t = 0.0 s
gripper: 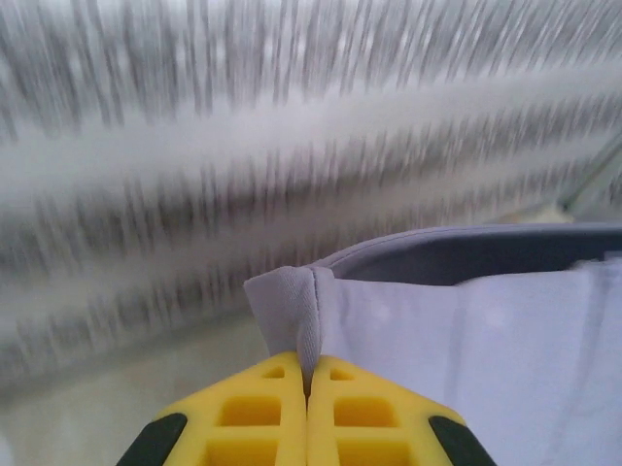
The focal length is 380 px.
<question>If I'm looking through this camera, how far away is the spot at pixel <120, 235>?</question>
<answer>The depth of the spot at pixel <120, 235> is 32.0 cm.</answer>
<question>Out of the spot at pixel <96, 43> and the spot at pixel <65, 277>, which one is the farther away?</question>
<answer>As for the spot at pixel <96, 43> and the spot at pixel <65, 277>, the farther away is the spot at pixel <65, 277>.</answer>
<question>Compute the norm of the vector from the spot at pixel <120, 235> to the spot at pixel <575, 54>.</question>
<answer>The actual distance between the spot at pixel <120, 235> and the spot at pixel <575, 54> is close to 52.4 cm.</answer>
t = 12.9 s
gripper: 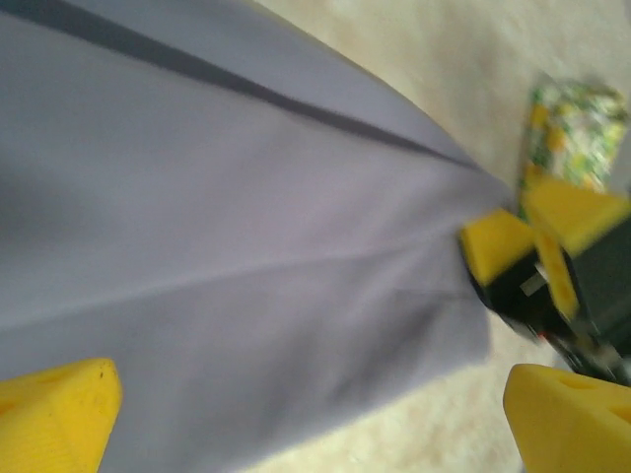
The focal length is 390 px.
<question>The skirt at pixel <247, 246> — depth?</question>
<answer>Along the camera's viewing axis, the skirt at pixel <247, 246> is 18.8 cm out.</answer>
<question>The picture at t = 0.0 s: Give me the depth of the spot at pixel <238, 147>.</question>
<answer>From the lens, the spot at pixel <238, 147> is about 31.1 cm away.</answer>
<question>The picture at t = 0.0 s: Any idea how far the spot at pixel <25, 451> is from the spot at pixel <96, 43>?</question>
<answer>Going straight from the spot at pixel <25, 451> to the spot at pixel <96, 43> covers 39.0 cm.</answer>
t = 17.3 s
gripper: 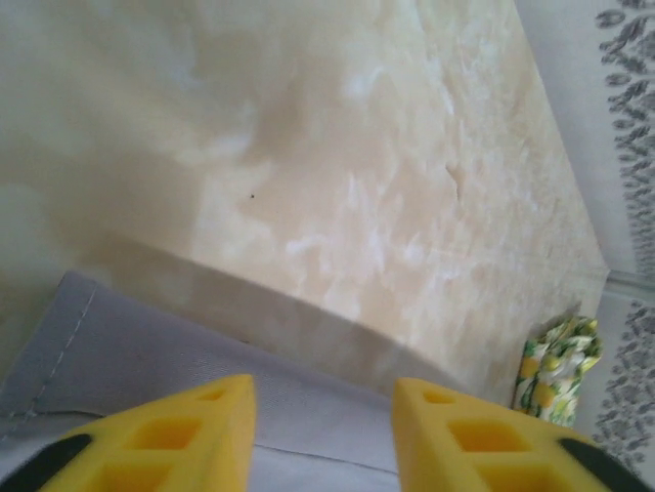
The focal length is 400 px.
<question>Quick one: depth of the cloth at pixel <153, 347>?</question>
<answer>The scene depth at the cloth at pixel <153, 347> is 11.3 cm.</answer>
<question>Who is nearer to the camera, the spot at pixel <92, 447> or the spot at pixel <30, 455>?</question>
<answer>The spot at pixel <92, 447> and the spot at pixel <30, 455> differ in depth, and the closer of them is the spot at pixel <92, 447>.</answer>
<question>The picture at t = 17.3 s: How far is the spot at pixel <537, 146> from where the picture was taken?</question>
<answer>The spot at pixel <537, 146> is at a depth of 31.1 cm.</answer>
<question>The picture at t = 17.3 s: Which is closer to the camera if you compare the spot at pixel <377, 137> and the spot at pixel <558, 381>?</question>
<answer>Between the spot at pixel <377, 137> and the spot at pixel <558, 381>, the one closer to the camera is the spot at pixel <377, 137>.</answer>
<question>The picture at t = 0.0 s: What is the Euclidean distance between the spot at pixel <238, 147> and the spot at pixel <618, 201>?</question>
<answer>The distance of the spot at pixel <238, 147> from the spot at pixel <618, 201> is about 74.8 cm.</answer>
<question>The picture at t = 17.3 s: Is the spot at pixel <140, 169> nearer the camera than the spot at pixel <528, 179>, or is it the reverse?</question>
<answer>In the depth comparison of the spot at pixel <140, 169> and the spot at pixel <528, 179>, the closer one is the spot at pixel <140, 169>.</answer>
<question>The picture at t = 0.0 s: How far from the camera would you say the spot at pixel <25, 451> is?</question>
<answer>Relative to the camera, the spot at pixel <25, 451> sits at a depth of 37.1 cm.</answer>
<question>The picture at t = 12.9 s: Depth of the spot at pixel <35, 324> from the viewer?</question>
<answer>The spot at pixel <35, 324> sits 13.7 cm from the camera.</answer>
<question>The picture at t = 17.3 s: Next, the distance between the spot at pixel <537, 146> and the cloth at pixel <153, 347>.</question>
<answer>The Euclidean distance from the spot at pixel <537, 146> to the cloth at pixel <153, 347> measures 31.3 cm.</answer>
